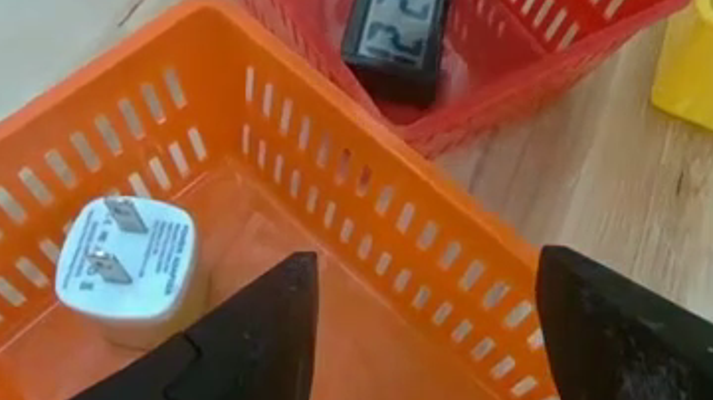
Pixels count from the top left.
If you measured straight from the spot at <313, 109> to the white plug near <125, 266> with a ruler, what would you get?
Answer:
5.9 cm
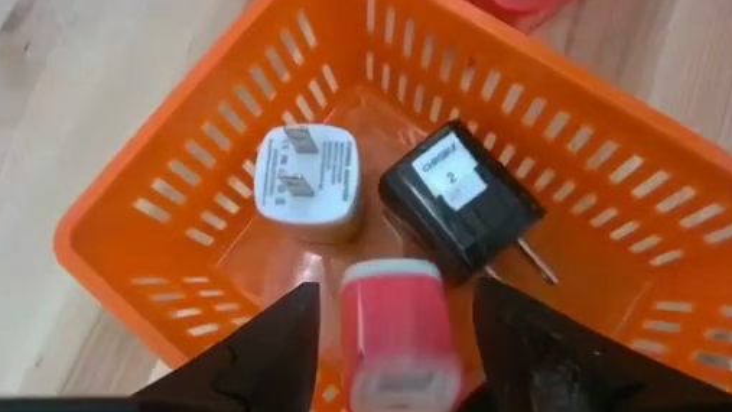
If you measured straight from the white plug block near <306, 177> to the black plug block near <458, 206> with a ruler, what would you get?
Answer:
4.5 cm
